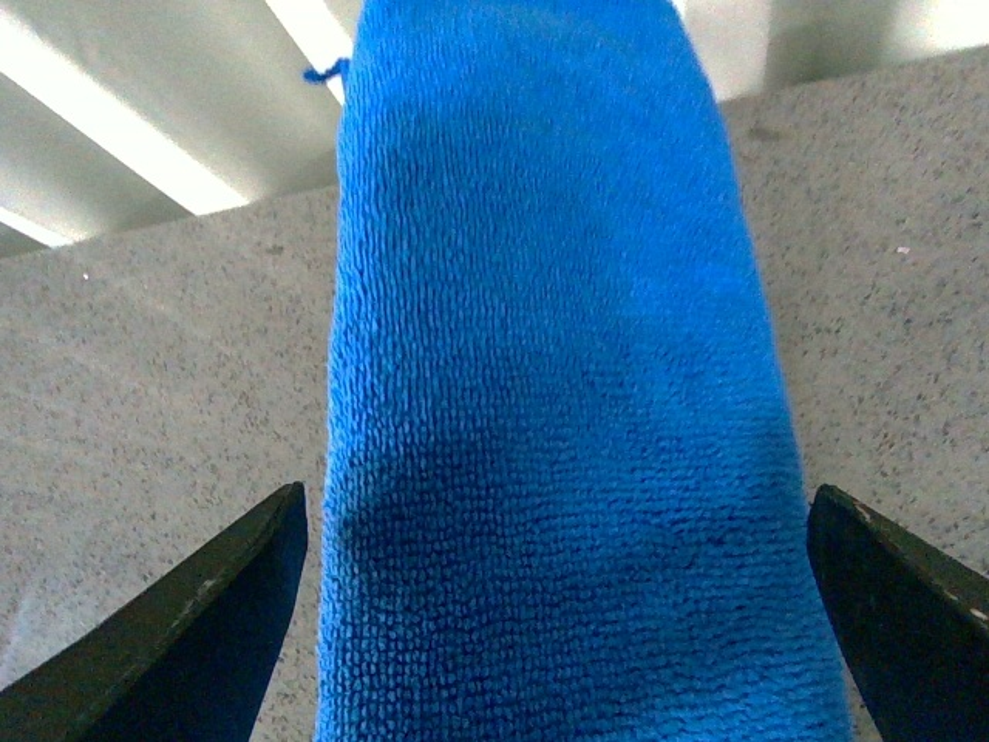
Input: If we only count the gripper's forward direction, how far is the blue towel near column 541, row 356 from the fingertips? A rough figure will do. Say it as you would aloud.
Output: Three centimetres
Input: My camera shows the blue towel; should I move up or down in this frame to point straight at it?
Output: Up
